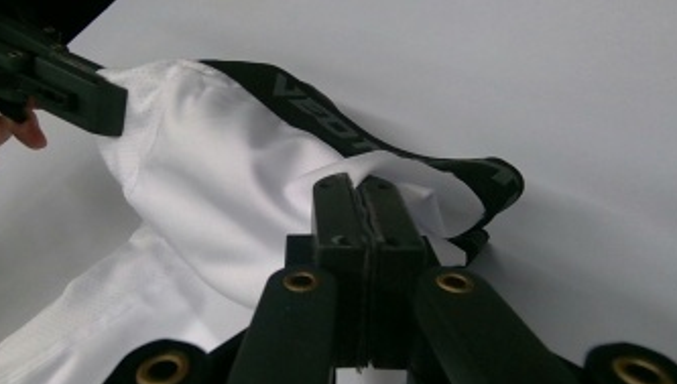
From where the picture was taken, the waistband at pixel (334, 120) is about 18.5 cm away.
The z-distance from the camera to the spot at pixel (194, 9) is 42.5 cm.
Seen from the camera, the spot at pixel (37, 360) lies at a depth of 23.5 cm.
